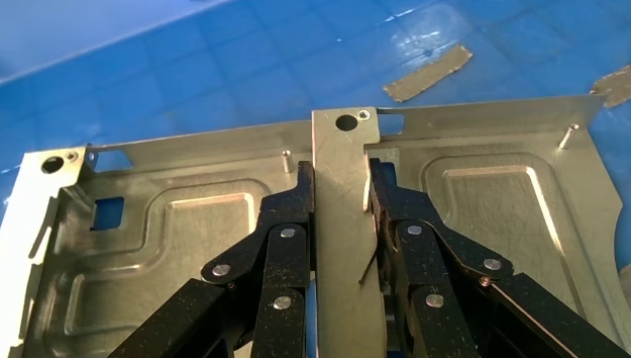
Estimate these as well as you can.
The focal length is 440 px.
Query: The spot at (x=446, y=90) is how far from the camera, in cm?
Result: Around 26.2 cm.
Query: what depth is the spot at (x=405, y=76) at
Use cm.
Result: Maybe 27.2 cm.
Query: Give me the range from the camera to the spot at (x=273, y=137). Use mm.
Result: Maybe 220 mm.
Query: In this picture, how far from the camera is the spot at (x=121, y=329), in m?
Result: I'd estimate 0.188 m.
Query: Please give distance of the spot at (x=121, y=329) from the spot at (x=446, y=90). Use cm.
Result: I'd say 21.3 cm.
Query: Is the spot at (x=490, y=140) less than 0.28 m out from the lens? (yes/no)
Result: yes
